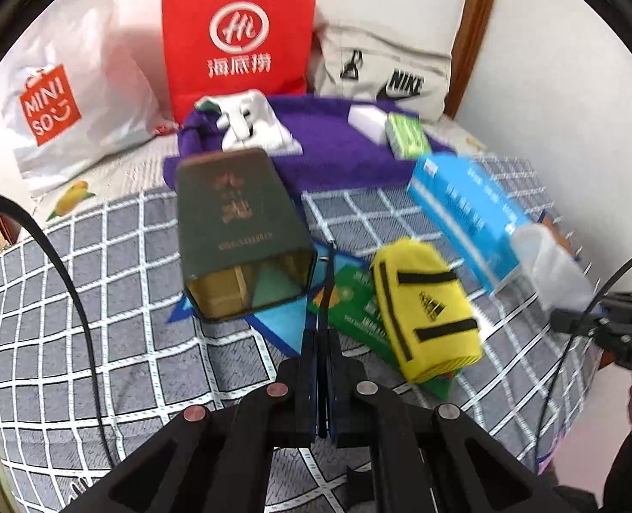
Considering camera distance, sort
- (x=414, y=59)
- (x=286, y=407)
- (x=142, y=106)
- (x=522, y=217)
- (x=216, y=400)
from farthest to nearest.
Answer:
(x=414, y=59) → (x=142, y=106) → (x=522, y=217) → (x=216, y=400) → (x=286, y=407)

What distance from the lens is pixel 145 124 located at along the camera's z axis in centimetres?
29.2

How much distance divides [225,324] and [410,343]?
12.6cm

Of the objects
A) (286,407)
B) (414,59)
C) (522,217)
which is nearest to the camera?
(286,407)

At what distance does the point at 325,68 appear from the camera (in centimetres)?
38.0

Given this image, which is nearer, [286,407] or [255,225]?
[286,407]

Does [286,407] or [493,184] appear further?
[493,184]

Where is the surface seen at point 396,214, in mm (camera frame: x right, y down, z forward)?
(86, -45, 270)

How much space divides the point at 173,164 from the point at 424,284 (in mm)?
230

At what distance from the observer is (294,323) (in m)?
0.183

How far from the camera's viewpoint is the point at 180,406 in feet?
0.423

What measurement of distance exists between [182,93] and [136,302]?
33.4cm

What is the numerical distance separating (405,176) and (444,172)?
55mm

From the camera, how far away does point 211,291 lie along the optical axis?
142 mm

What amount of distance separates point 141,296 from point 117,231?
0.080 metres

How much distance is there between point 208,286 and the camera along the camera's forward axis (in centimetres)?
13.8

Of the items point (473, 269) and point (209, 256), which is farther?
point (473, 269)

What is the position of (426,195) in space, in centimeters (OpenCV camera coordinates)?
(12.2, -6.9, 26.9)

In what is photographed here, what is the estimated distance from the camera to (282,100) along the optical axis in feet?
1.190

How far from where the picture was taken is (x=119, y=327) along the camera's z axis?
15.4cm

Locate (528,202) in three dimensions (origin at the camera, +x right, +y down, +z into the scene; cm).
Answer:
(38.6, -10.4, 36.0)

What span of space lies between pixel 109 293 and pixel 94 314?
0.91 inches

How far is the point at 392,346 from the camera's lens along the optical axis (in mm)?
158
